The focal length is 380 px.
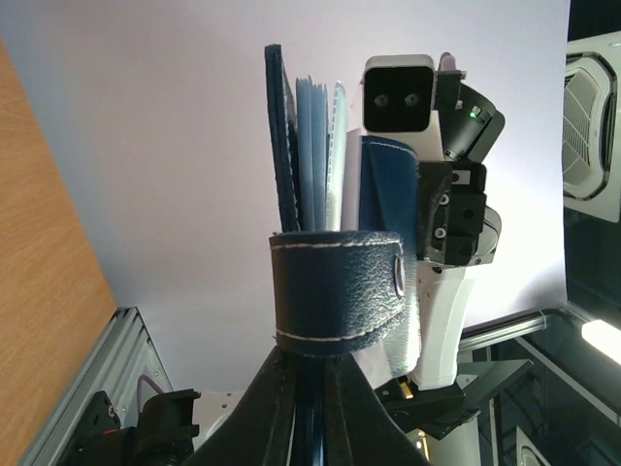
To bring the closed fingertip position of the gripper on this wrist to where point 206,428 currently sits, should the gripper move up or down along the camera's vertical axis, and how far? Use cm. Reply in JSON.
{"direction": "down", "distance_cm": 19.1}

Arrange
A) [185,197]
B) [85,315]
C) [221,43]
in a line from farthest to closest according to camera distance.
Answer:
[185,197] → [221,43] → [85,315]

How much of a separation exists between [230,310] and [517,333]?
2.132 ft

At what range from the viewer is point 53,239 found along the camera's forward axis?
1.704ft

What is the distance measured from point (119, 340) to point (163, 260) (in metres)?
0.154

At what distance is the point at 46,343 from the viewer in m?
0.451

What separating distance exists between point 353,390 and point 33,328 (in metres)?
0.499

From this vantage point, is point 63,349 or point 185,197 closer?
point 63,349

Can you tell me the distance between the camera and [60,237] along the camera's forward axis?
537 millimetres

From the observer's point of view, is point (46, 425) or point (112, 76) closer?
point (46, 425)

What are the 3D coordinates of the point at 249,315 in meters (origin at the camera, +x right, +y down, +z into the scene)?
(-0.117, 0.172, 0.772)

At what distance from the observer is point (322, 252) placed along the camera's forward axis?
0.077 metres

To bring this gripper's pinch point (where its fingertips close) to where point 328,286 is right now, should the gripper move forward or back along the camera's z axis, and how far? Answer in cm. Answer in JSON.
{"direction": "back", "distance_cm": 1.8}

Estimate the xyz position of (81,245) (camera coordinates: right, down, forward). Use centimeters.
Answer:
(-35.2, 2.3, 58.9)

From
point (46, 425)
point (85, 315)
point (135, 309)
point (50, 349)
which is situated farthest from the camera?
point (135, 309)

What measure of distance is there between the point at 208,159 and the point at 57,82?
249 millimetres

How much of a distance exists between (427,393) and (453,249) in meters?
0.273

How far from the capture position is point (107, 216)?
2.151 feet

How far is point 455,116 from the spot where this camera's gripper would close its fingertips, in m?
0.261

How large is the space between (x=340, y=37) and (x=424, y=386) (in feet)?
1.759

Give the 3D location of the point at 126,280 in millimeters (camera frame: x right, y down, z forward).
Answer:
(-336, 93, 703)

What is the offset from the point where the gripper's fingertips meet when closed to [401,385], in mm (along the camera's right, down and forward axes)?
(114, 157, 367)

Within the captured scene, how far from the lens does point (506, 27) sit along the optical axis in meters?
0.647

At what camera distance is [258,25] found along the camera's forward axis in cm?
60.0

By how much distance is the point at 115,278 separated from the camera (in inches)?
27.47

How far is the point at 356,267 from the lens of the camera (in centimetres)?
7.8

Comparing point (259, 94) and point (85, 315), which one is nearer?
point (85, 315)
